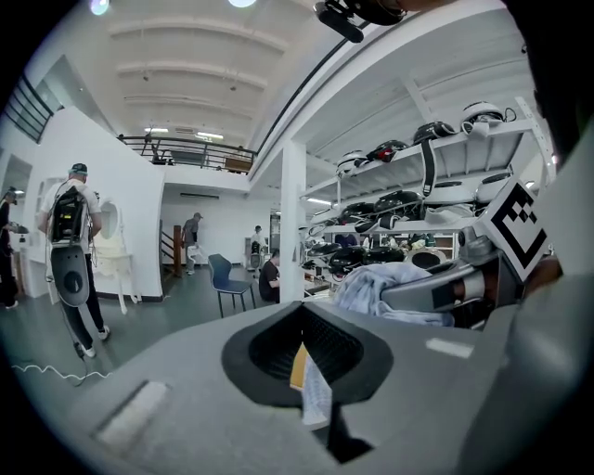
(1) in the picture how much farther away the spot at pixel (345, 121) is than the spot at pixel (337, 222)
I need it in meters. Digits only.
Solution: 0.38
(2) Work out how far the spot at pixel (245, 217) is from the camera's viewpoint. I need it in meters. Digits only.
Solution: 4.51
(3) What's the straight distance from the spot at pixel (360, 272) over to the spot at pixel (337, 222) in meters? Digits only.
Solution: 1.02
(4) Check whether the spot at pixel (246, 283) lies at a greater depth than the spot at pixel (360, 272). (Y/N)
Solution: Y.
